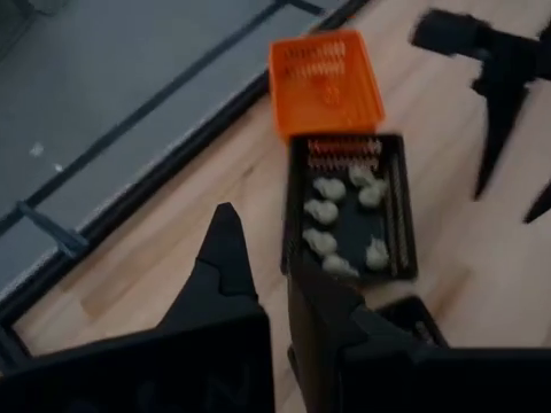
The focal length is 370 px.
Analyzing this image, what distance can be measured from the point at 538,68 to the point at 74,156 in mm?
1774

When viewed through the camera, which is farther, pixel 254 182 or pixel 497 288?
pixel 254 182

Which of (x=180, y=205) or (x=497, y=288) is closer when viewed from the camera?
(x=497, y=288)

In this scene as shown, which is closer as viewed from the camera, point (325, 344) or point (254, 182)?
point (325, 344)

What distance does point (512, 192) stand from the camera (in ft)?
1.29

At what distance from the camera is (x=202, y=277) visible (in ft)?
0.23

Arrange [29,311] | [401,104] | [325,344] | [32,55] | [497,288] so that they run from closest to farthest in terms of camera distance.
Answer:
[325,344] < [497,288] < [29,311] < [401,104] < [32,55]

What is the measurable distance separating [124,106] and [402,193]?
1.71 metres

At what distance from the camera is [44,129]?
173.8 cm

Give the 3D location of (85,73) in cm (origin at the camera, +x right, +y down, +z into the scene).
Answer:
(-99.5, -69.4, 191.3)

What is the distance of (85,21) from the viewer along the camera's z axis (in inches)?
84.87

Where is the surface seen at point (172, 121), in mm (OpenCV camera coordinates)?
(-469, -389, 1681)

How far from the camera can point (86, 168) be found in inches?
62.51

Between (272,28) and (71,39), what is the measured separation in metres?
1.15

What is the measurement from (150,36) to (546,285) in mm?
2183

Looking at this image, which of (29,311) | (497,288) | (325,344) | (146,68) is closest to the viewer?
(325,344)

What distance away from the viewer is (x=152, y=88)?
181.0 centimetres

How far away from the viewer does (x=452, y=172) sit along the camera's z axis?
0.41 m

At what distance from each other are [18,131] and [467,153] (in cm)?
198.8

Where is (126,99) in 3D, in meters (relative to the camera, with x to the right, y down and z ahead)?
(-0.724, -0.522, 1.788)

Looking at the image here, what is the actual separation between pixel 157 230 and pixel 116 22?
2183 mm

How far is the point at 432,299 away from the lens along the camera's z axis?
1.131ft

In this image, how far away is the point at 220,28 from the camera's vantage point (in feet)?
6.61
